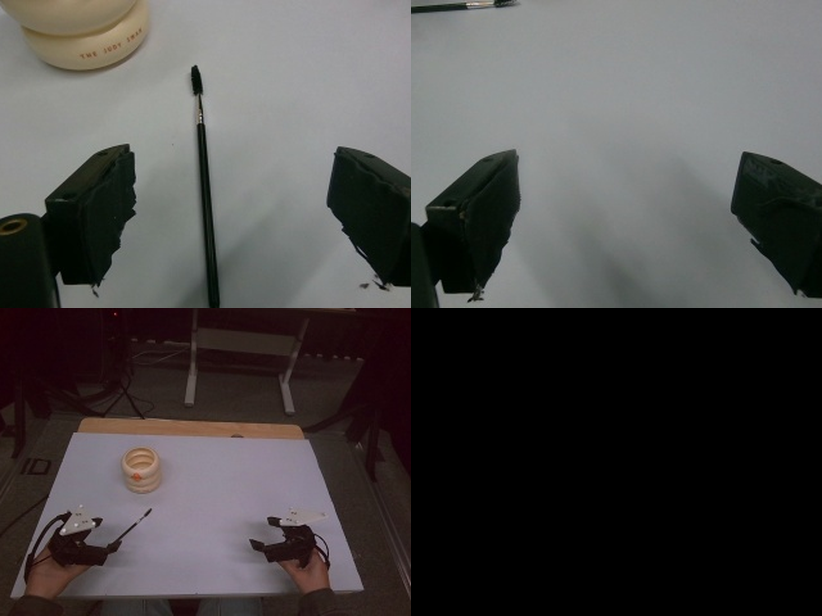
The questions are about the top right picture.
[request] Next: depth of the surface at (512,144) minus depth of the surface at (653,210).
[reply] 2.9 centimeters
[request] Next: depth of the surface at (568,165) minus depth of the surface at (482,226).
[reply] 12.2 centimeters
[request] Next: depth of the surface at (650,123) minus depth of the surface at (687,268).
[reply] 5.5 centimeters
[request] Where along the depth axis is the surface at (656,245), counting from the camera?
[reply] 15.9 centimeters
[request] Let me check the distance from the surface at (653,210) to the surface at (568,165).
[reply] 6.4 centimeters
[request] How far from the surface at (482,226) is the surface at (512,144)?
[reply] 14.1 centimeters
